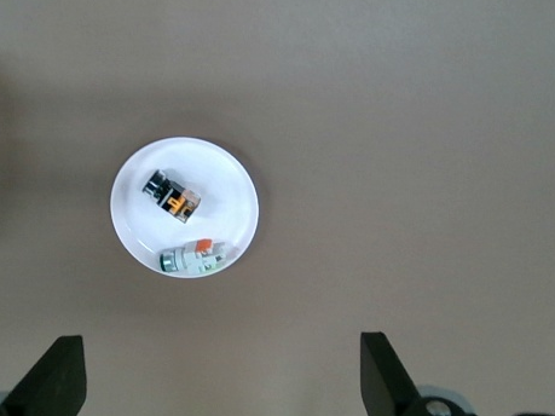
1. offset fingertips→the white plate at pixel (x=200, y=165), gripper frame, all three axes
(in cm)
5.1 cm to the left; 2.0 cm up; 41.9 cm forward.
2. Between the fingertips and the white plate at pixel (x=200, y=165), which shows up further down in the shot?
The fingertips.
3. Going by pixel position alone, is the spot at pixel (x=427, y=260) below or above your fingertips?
Above.
